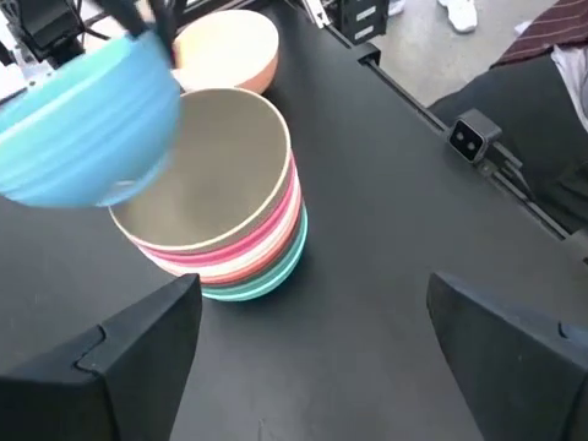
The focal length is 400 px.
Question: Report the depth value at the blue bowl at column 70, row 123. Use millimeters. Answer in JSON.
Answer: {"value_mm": 197}

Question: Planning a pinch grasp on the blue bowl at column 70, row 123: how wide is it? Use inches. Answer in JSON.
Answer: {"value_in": 4.6}

